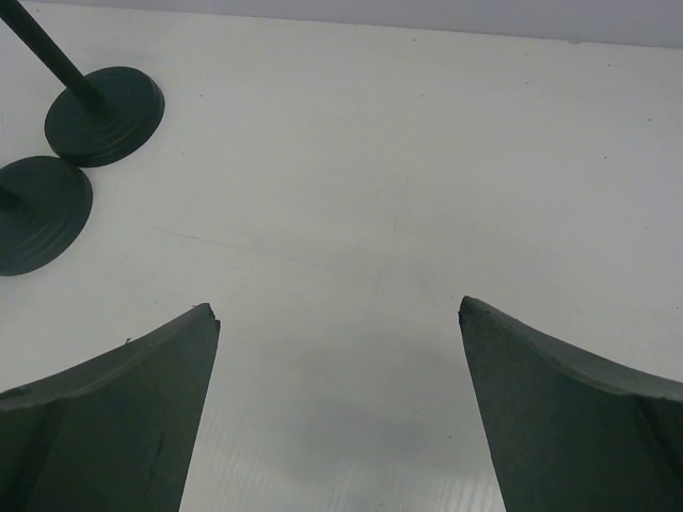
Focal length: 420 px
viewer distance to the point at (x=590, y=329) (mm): 255
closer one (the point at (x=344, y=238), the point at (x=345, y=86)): point at (x=344, y=238)
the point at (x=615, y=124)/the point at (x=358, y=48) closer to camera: point at (x=615, y=124)
